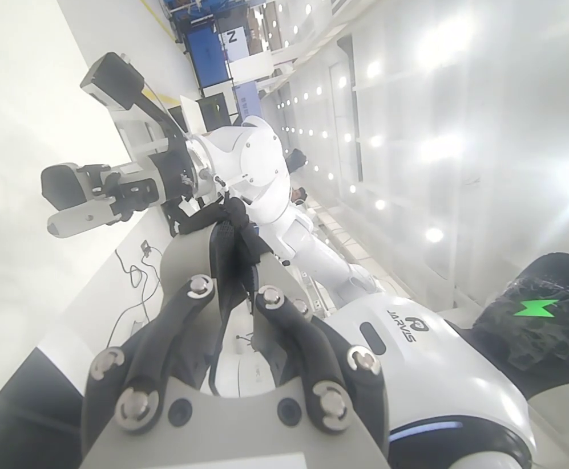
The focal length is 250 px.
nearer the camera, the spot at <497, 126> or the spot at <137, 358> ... The spot at <137, 358>
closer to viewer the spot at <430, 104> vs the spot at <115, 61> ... The spot at <115, 61>
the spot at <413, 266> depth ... 522 cm
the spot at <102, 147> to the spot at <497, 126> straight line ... 422 cm
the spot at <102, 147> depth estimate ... 56 cm
